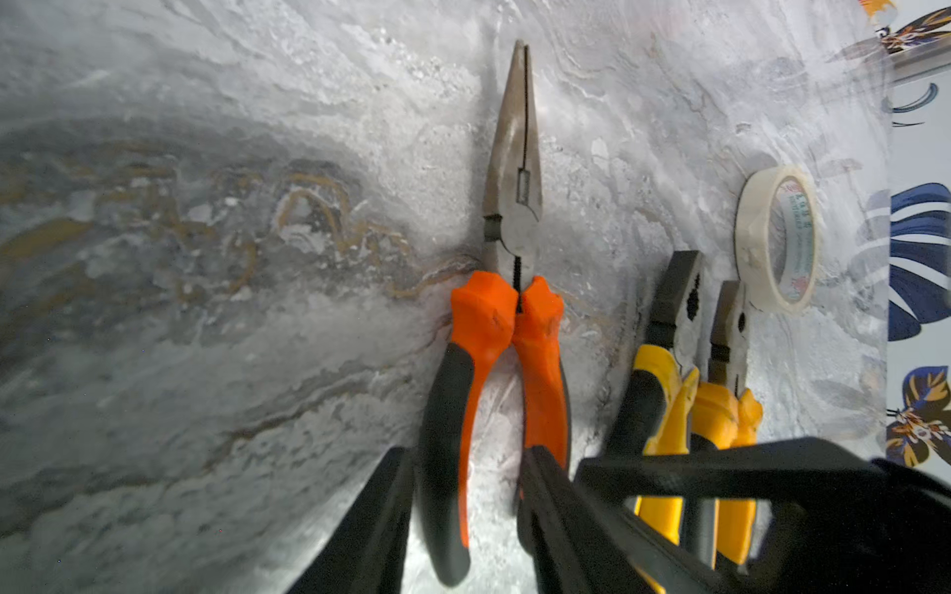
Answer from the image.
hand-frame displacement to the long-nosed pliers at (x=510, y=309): 1.3 cm to the right, 3.4 cm up, 2.6 cm forward.
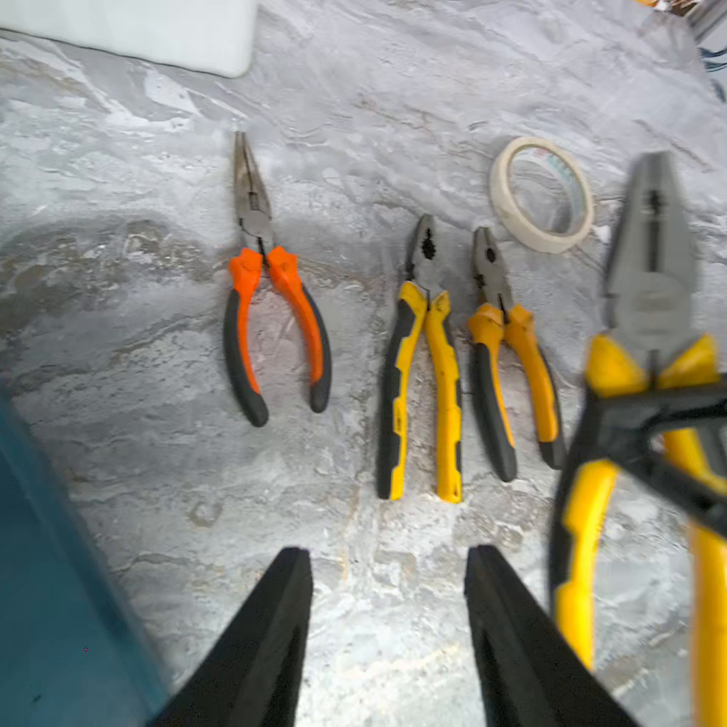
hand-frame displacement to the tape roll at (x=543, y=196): 13.3 cm to the right, 3.5 cm up, 30.7 cm forward.
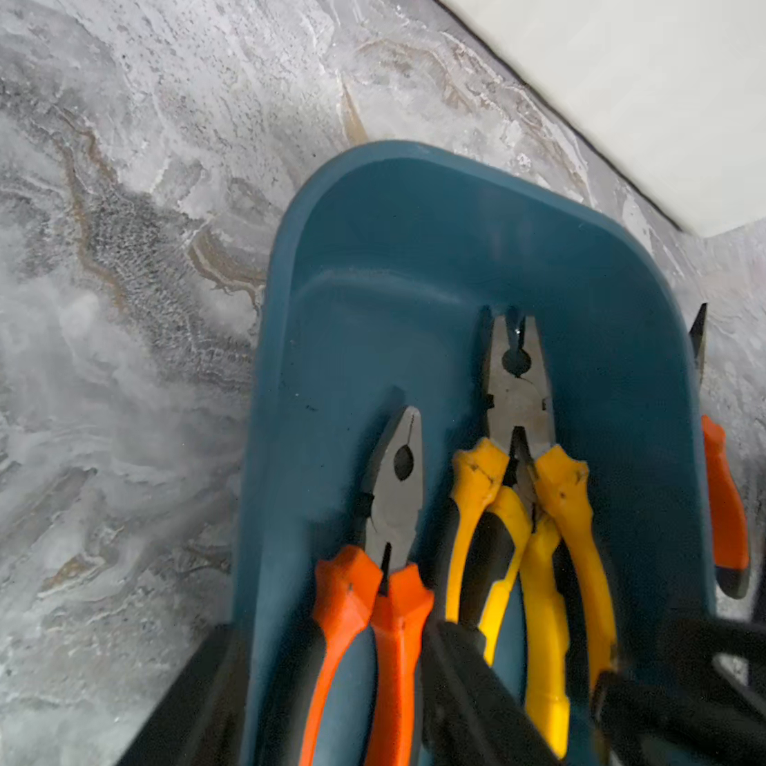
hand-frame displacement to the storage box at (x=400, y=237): 2.5 cm to the right, 5.6 cm up, 12.9 cm forward.
